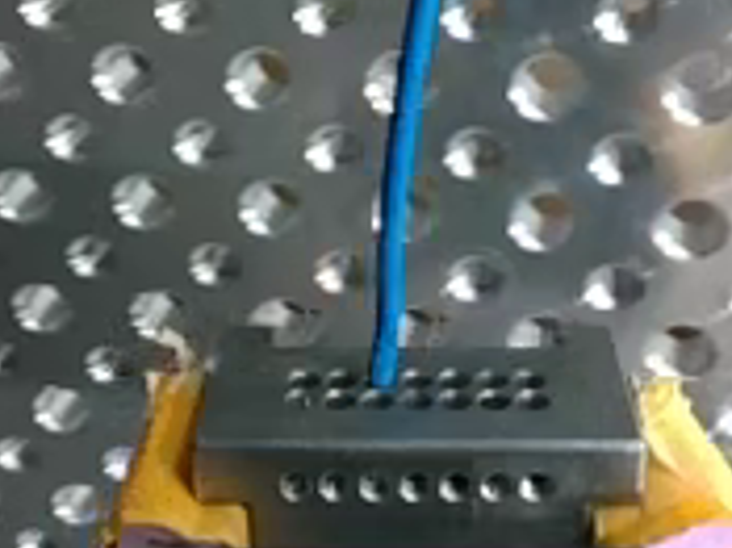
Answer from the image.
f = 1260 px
is point (56, 424) closer than 44 cm to the camera
A) No
B) Yes

B)

Distance of point (257, 156) from the lens?
A) 164 cm
B) 79 cm
C) 38 cm
D) 18 cm

D)

What's the z-distance of point (504, 504) from the camera?
A) 11 cm
B) 24 cm
C) 106 cm
D) 50 cm

A)

Give the 3D distance separating point (190, 85) and point (31, 474).
A) 5 cm
B) 13 cm
C) 8 cm

C)

Measure point (131, 307) to point (56, 424), straight line. In centimeters, please. No need to be exact.

3 cm

How much distance separates the camera from point (190, 85)?
A) 65 cm
B) 18 cm
C) 125 cm
D) 34 cm

B)

which is deeper point (357, 374) or point (131, 307)
A) point (357, 374)
B) point (131, 307)

B)

Does point (31, 474) fall at a range of less than 10 cm from the camera?
A) No
B) Yes

A)

